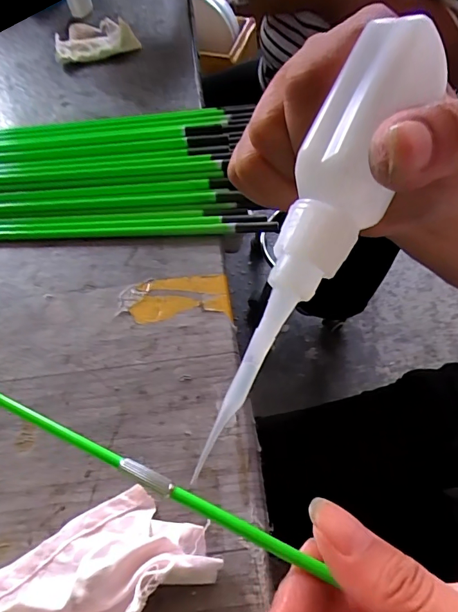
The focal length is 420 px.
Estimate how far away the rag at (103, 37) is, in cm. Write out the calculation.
Opposite edges: (55, 56), (140, 42)
Actual span ≈ 11.0 cm
Span in the image = √((140 − 55)² + (56 − 42)²) = 86 px
Distance = focal length × actual span / span in the image = 420 × 11.0 / 86 = 53.7 cm
